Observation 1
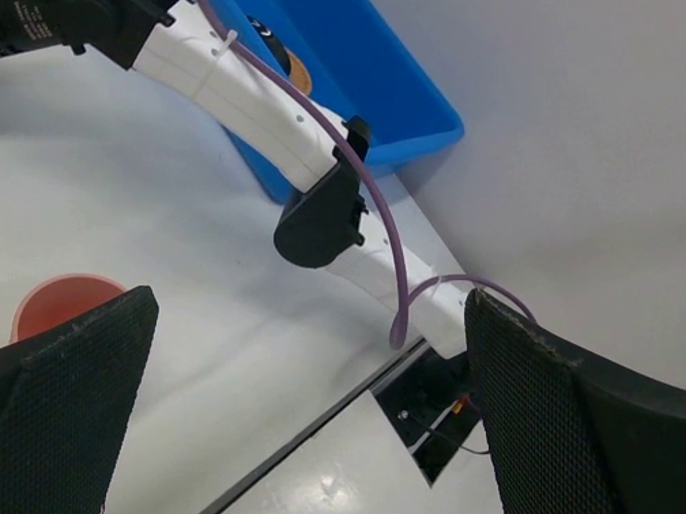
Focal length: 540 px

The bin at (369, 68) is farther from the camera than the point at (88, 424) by 81.6 cm.
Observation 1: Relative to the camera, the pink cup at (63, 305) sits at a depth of 37.4 cm.
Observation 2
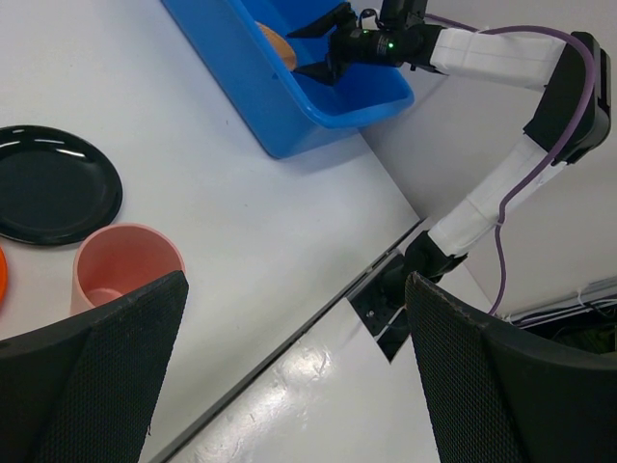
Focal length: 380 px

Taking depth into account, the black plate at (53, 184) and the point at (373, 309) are 48.3 cm apart.
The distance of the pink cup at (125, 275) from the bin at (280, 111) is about 34.1 cm.
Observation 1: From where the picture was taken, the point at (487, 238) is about 91.7 cm away.
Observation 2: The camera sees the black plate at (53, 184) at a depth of 41.7 cm.
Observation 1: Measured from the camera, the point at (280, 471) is 51.5 cm away.
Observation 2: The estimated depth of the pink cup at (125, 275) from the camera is 38.1 cm.
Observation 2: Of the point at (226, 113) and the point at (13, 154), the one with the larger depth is the point at (226, 113).
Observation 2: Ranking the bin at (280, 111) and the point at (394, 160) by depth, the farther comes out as the point at (394, 160).
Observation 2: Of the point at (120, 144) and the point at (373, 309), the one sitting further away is the point at (373, 309).
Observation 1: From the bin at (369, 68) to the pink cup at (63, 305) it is 70.2 cm.
